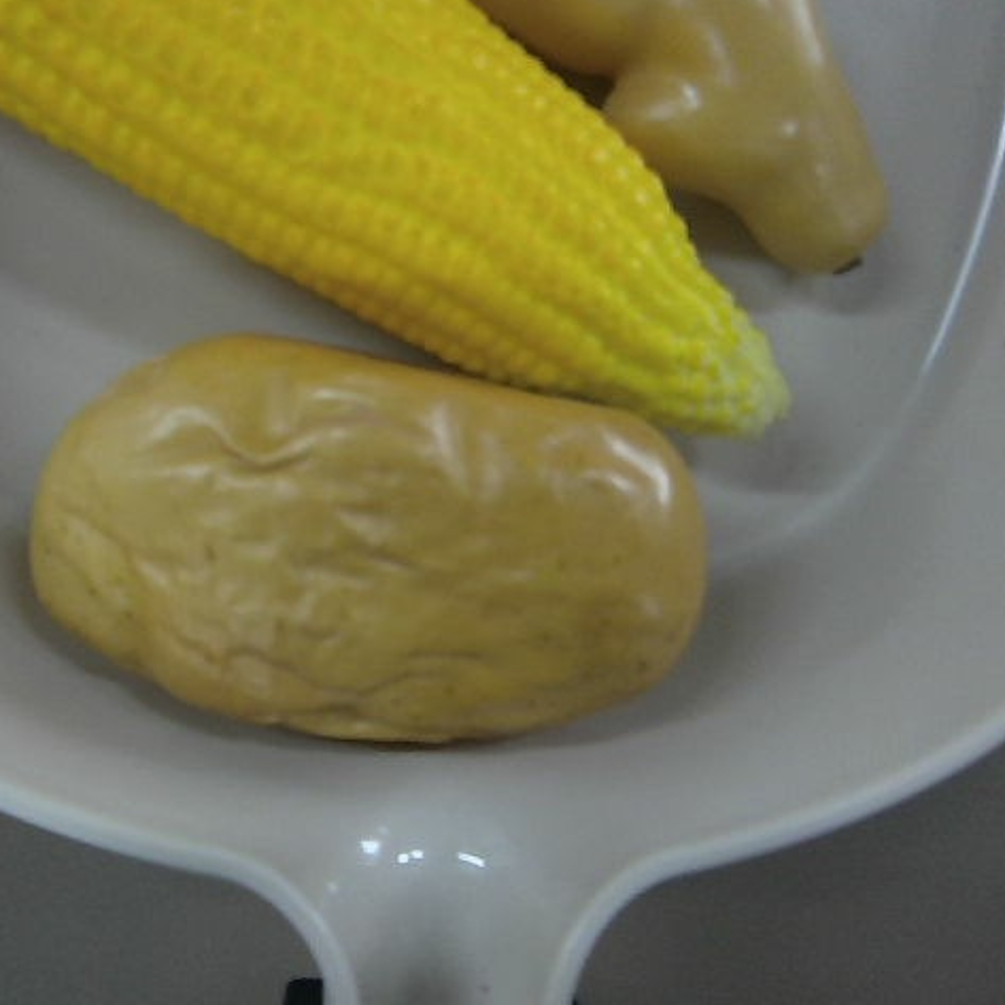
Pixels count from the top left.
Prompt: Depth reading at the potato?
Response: approximately 5.0 in

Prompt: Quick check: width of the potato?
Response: approximately 2.0 in

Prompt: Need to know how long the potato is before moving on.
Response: approximately 3.6 in

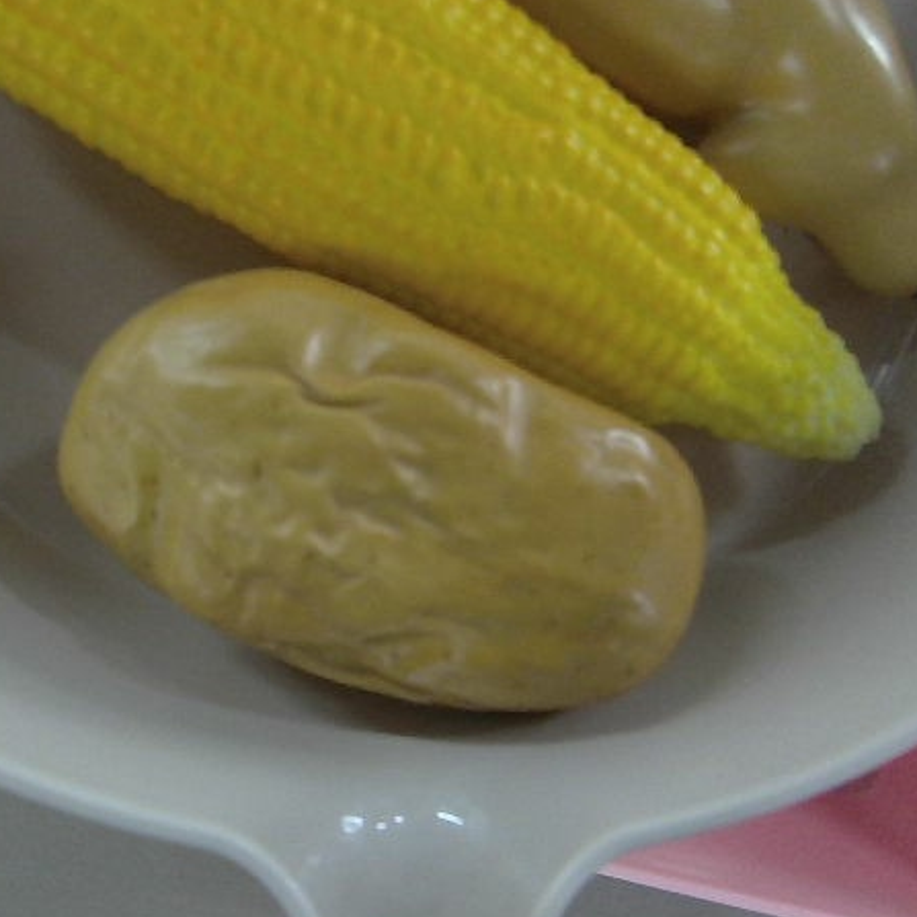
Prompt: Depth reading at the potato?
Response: approximately 5.2 in

